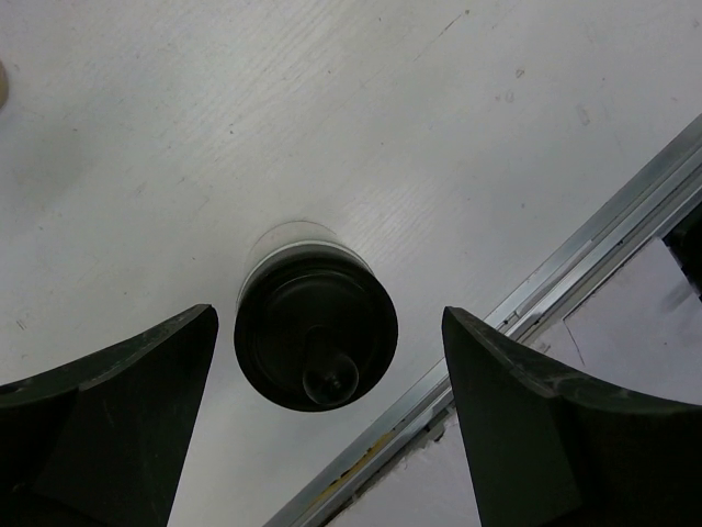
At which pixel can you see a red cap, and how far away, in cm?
Not visible.
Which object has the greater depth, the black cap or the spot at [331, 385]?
The black cap.
